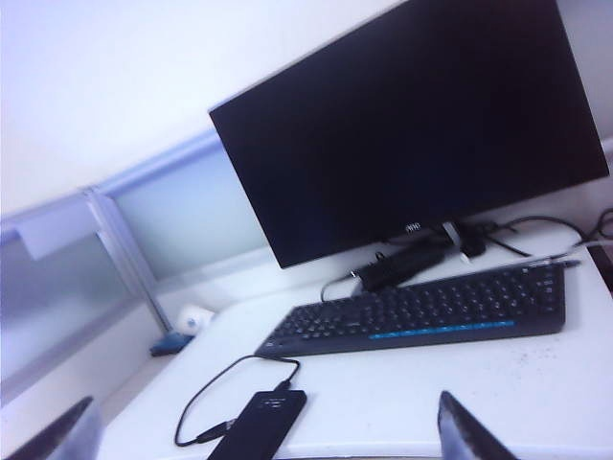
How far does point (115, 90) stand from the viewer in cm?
100.0

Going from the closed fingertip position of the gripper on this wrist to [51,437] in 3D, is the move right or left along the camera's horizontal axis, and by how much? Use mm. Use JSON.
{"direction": "left", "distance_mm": 39}

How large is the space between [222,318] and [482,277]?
57.2cm

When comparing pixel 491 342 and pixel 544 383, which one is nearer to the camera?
pixel 544 383

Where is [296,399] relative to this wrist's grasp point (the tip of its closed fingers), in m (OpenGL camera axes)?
(-0.010, -0.169, -0.433)

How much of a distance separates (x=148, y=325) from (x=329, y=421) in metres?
0.748

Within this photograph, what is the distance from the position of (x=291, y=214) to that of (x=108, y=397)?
0.590 m

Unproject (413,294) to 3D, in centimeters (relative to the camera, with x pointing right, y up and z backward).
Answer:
(14.7, -9.6, -63.3)

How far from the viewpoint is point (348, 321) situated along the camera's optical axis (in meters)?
0.645

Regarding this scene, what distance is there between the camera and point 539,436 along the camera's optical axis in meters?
0.358

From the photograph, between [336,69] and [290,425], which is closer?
[290,425]

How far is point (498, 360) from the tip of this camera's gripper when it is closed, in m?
0.432

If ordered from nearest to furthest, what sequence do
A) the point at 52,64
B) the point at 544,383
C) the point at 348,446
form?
1. the point at 544,383
2. the point at 348,446
3. the point at 52,64

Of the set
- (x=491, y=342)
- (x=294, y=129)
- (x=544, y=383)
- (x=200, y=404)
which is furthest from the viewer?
(x=294, y=129)

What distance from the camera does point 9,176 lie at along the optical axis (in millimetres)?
1229

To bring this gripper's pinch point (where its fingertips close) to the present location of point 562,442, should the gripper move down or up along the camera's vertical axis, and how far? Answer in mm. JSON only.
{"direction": "down", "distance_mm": 131}

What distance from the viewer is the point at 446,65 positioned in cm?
59.9

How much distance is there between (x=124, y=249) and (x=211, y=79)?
47.6cm

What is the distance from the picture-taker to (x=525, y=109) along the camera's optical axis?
580mm

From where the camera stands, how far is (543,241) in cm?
66.6

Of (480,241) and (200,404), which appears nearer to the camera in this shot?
(200,404)

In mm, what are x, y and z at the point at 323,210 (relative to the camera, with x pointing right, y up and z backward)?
(20, 32, -754)

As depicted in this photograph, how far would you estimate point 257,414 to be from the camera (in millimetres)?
535

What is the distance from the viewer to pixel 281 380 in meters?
0.611

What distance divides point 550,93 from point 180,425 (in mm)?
666

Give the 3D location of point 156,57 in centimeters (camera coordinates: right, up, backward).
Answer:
(-33.1, 36.5, -93.2)

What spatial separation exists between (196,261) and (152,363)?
0.261 meters
